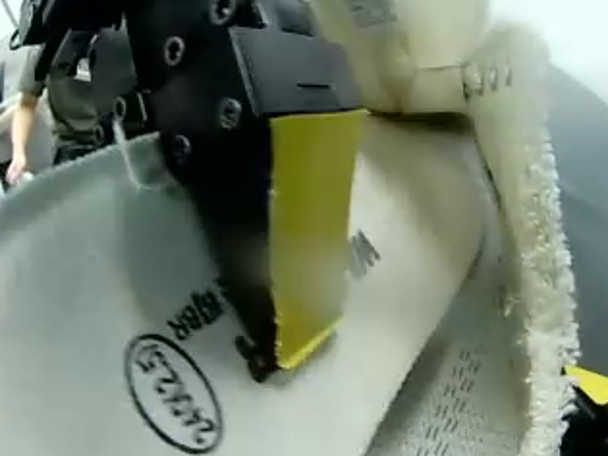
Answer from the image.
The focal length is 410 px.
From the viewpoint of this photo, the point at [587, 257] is 14.9 cm away.
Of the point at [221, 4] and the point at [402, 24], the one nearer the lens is the point at [221, 4].
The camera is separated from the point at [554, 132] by 26.8 cm.
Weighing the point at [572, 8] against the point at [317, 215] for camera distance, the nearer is the point at [317, 215].
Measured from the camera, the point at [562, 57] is 43.7 cm away.
